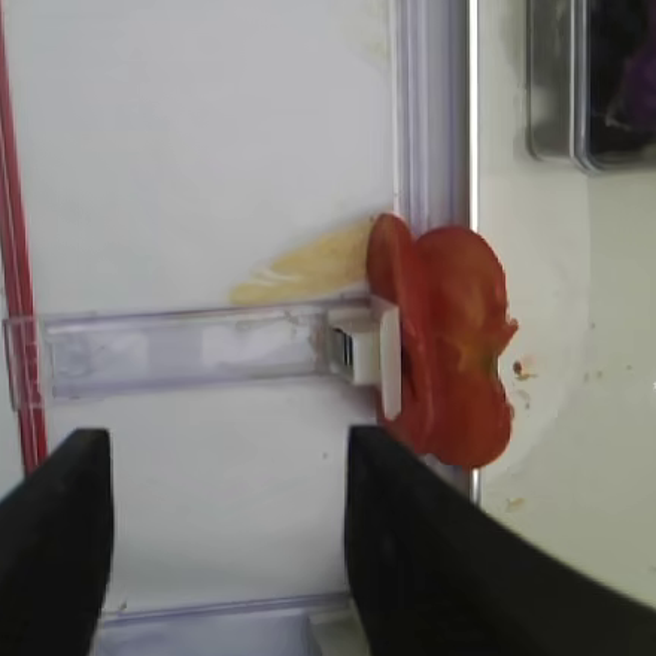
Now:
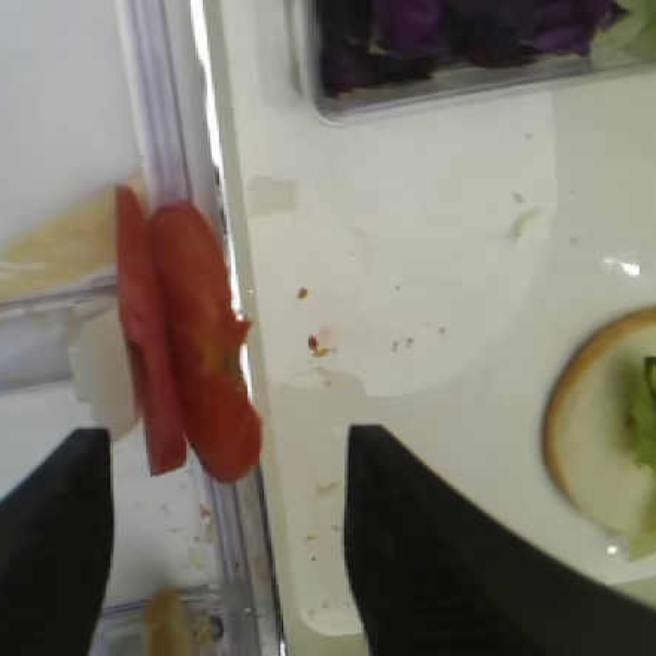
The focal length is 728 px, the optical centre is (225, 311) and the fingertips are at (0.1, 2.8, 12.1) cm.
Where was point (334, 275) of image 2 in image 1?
[539, 310]
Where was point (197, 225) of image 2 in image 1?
[475, 242]
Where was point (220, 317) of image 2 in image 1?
[486, 321]
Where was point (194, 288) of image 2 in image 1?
[459, 296]
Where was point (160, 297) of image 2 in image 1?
[428, 302]
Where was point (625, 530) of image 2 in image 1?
out of view
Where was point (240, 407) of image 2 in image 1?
[497, 402]
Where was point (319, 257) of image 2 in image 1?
[529, 293]
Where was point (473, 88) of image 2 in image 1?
out of view
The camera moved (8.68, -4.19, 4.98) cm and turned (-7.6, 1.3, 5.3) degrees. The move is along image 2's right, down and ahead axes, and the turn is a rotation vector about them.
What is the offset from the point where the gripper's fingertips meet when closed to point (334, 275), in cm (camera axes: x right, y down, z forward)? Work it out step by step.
Same point in image 1: (539, 310)
Lens distortion: small
Corrected for the turn = (539, 310) rotated by (7.6, -1.3, -5.3) degrees = (517, 185)
Shift in x = 517 - 334 = 183 px
Pixels from centre = 517 - 225 = 292 px
Depth = (focal length · move right - pixels from centre · move ahead) / shift = (728 · 8.68 - 292 · 4.98) / 183 = (6319.04 - 1454.16) / 183 = 4864.88 / 183 = 26.6 cm
Right of the camera = (x - centre x) · depth / focal length = (334 - 225) · 26.6 / 728 = 4.0 cm
Down from the camera = (y - centre y) · depth / focal length = (275 - 311) · 26.6 / 728 = -1.3 cm
Offset = (right, down, depth) - fingertips = (4.0, -1.3, 26.6) - (0.1, 2.8, 12.1) = (3.9, -4.1, 14.5) cm
Would the fingertips close on that exact spot? no
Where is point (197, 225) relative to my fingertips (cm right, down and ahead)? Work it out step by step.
Same point in image 1: (475, 242)
Lens distortion: small
Corrected for the turn = (475, 242) rotated by (7.6, -1.3, -5.3) degrees = (450, 121)
Shift in x = 450 - 197 = 253 px
Pixels from centre = 450 - 225 = 225 px
Depth = (focal length · move right - pixels from centre · move ahead) / shift = (728 · 8.68 - 225 · 4.98) / 253 = (6319.04 - 1120.5) / 253 = 5198.54 / 253 = 20.5 cm
Right of the camera = (x - centre x) · depth / focal length = (197 - 225) · 20.5 / 728 = -0.8 cm
Down from the camera = (y - centre y) · depth / focal length = (225 - 311) · 20.5 / 728 = -2.4 cm
Offset = (right, down, depth) - fingertips = (-0.8, -2.4, 20.5) - (0.1, 2.8, 12.1) = (-0.9, -5.2, 8.4) cm
Would the fingertips close on that exact spot? no
